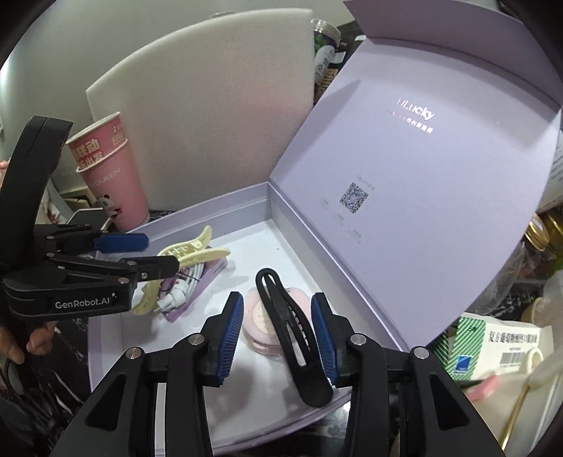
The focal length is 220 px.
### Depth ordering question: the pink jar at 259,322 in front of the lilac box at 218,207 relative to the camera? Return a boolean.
True

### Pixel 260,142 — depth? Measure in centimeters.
22.3 centimeters.

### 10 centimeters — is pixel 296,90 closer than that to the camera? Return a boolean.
False

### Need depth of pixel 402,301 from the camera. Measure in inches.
4.6 inches.

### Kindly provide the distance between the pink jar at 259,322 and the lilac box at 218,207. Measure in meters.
0.139 meters.

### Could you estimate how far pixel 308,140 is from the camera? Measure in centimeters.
20.1 centimeters.

